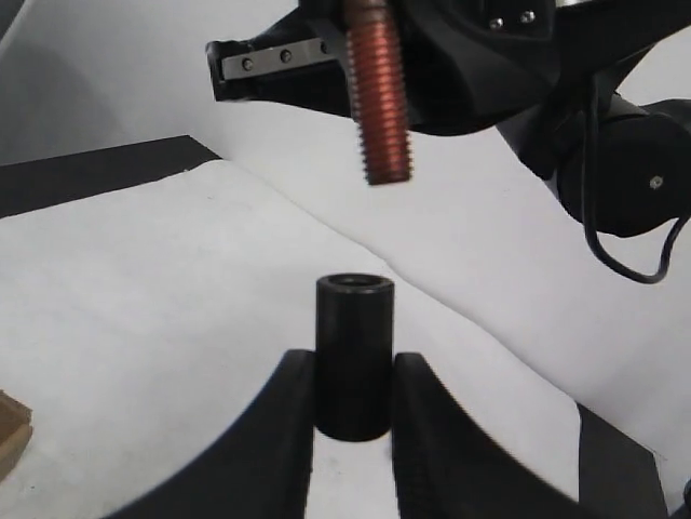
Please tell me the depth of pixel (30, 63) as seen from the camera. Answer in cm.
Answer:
83.7 centimetres
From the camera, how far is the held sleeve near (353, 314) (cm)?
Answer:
10.7 centimetres
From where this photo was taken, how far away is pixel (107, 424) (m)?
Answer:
0.365 metres
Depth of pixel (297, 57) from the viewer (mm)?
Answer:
174 millimetres
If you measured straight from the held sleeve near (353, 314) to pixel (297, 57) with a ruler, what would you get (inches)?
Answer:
4.0 inches
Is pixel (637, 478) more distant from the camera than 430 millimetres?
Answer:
Yes
